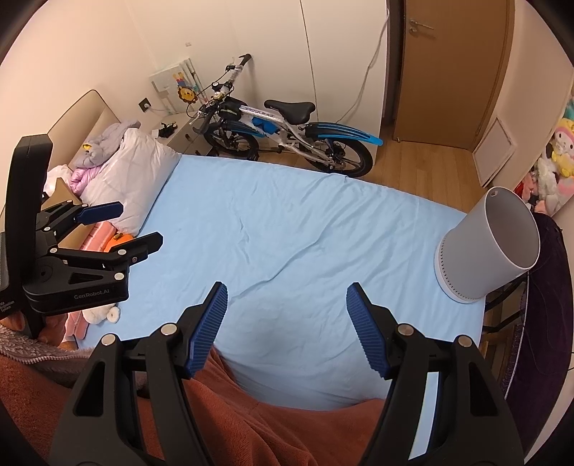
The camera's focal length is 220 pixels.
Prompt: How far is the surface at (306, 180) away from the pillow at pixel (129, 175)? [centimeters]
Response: 75.8 cm

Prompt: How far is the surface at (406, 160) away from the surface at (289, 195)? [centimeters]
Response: 112.5 cm

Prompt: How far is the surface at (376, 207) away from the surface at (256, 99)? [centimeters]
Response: 105.5 cm

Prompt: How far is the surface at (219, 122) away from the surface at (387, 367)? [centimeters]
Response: 142.8 cm

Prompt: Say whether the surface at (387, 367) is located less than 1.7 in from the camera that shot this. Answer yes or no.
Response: no

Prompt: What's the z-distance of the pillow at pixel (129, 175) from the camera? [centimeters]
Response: 76.4 cm

